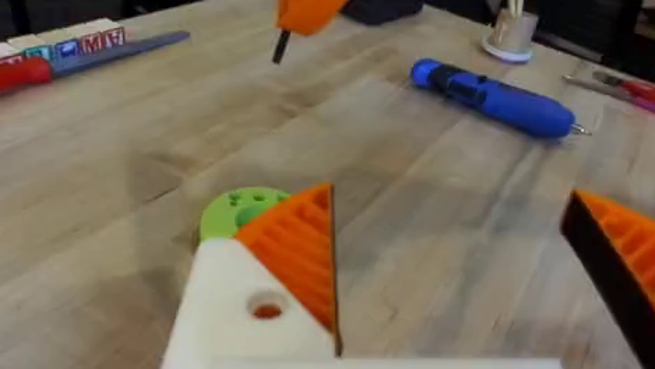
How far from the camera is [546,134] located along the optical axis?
1.945 feet

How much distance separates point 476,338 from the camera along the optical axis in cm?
35.4

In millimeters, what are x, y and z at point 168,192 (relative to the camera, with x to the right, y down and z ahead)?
(-133, 6, 426)

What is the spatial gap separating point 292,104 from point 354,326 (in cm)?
30.5

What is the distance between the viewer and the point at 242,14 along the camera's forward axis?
0.776 meters

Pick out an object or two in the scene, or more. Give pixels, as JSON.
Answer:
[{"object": "green ring", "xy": [242, 213]}]

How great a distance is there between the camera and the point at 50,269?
344mm

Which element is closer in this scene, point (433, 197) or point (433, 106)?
point (433, 197)

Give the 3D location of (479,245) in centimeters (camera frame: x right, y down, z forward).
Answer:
(13.0, 5.2, 43.4)

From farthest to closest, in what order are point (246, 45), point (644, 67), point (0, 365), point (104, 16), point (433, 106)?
point (104, 16), point (644, 67), point (246, 45), point (433, 106), point (0, 365)

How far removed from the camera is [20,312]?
1.033 feet

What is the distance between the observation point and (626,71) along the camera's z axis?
162.2 centimetres

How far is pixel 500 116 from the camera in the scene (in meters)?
0.608

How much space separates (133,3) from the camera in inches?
109.56

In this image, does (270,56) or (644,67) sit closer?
(270,56)

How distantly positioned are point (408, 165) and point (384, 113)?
0.106 metres

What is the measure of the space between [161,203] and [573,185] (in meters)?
0.412

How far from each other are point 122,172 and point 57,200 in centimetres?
5.6
